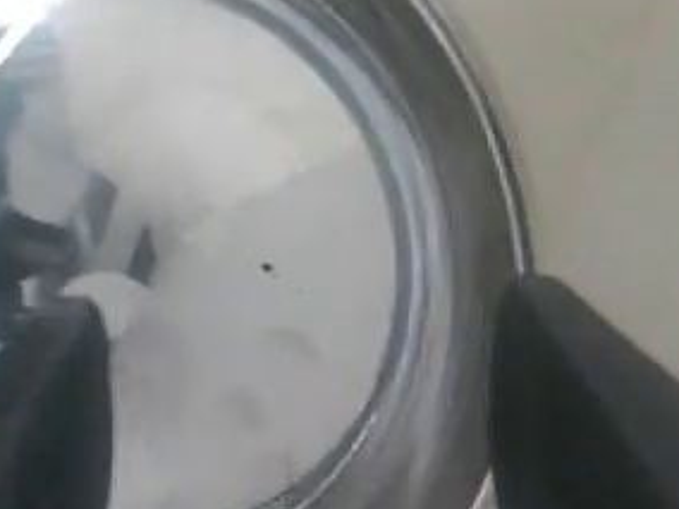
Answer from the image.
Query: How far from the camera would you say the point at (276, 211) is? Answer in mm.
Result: 233 mm
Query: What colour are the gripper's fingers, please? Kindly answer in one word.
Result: Black
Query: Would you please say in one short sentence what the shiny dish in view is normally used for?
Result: It is normally used for holding or serving food.
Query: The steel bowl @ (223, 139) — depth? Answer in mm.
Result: 232 mm
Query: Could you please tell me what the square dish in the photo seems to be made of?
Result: It's round, and looks like metal.
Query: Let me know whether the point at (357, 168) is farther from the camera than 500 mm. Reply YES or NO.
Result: NO
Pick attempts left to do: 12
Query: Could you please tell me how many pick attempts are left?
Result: 12 pick attempts
